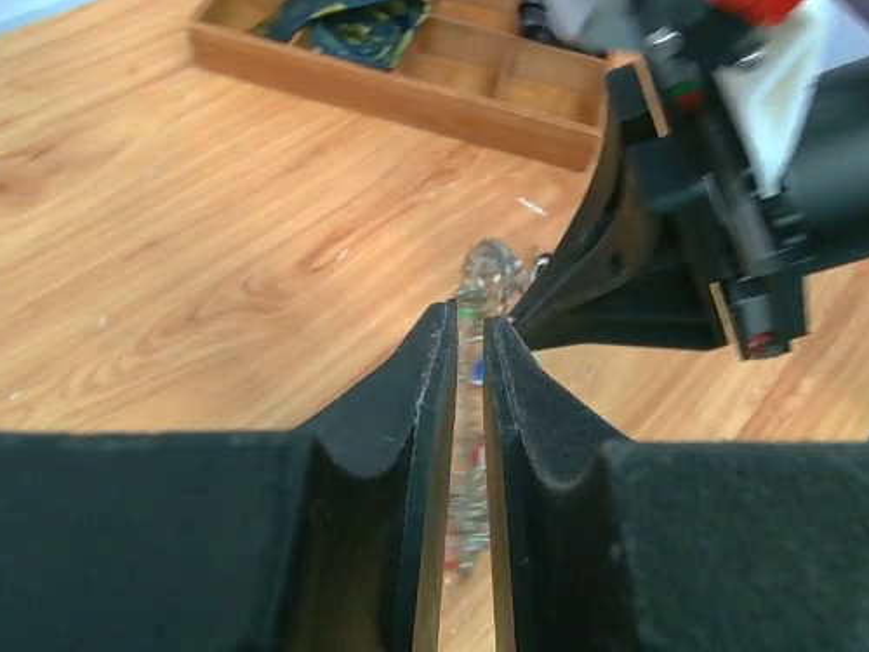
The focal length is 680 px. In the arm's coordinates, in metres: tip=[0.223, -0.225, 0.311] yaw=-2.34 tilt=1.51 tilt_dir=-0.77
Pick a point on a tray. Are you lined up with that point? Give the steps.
Tray: at (541, 117)
Spot straight below the gripper: (402, 576)
Offset right in the picture: about 0.080 m
Offset up in the picture: about 0.327 m
Picture right, in the arm's axes = (cos(yaw), sin(yaw)) = (cos(-2.34), sin(-2.34)) = (-0.696, -0.718)
Picture up, in the arm's axes = (-sin(yaw), cos(yaw)) = (0.718, -0.696)
Move = offset right * picture right + offset up * picture up = 0.080 * (-0.696, -0.718) + 0.327 * (0.718, -0.696) = (0.179, -0.285) m
New position = tip + move = (0.223, -0.225) + (0.179, -0.285) = (0.402, -0.510) m
Distance to move = sqrt(0.179^2 + (-0.285)^2) = 0.337 m
Lined up (within 0.02 m)? 0.337 >= 0.02, so no
